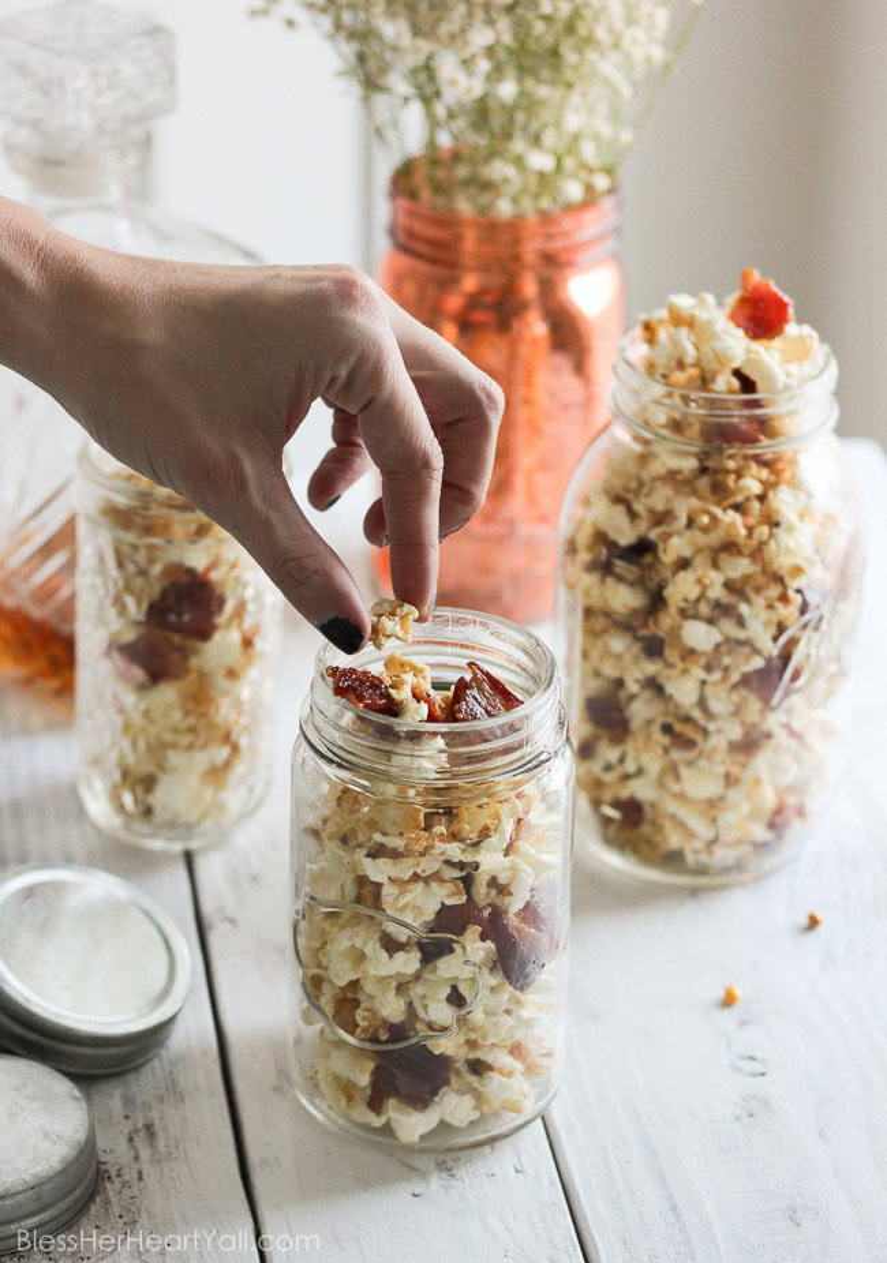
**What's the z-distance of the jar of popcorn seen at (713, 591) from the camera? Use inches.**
29.6in

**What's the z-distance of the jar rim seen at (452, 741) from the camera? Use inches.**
26.4in

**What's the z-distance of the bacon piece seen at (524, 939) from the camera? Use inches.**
27.0in

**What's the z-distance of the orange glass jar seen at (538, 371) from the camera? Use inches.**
35.7in

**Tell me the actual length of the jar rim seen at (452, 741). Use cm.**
7.0cm

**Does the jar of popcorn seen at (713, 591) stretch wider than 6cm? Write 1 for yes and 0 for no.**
1

